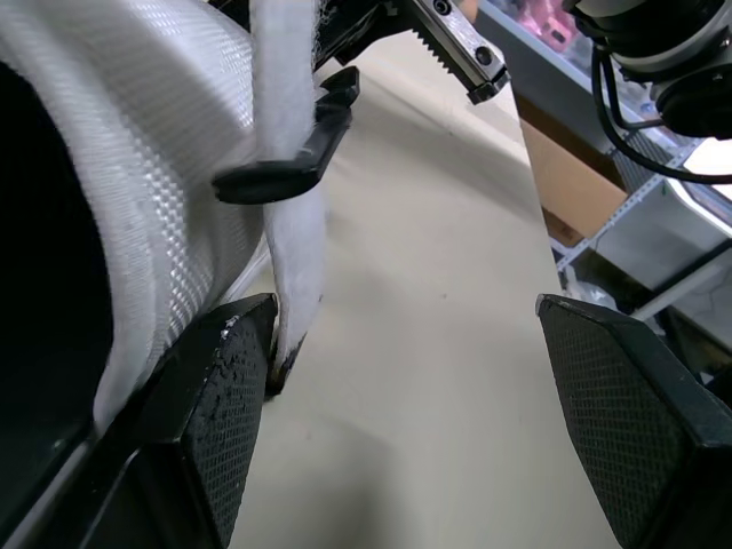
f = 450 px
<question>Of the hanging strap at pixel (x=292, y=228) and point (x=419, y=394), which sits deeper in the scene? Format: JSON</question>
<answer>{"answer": "point (x=419, y=394)"}</answer>
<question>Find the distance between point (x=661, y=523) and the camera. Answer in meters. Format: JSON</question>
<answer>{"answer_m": 0.060}</answer>
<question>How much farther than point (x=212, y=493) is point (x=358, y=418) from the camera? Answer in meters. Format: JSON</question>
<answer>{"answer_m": 0.054}</answer>
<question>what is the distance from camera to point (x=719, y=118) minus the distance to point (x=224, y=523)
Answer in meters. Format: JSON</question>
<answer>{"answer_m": 0.179}</answer>
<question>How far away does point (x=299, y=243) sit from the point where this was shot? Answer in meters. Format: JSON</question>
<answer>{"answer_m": 0.079}</answer>
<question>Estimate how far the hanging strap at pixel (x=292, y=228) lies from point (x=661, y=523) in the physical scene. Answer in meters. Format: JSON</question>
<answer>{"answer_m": 0.069}</answer>
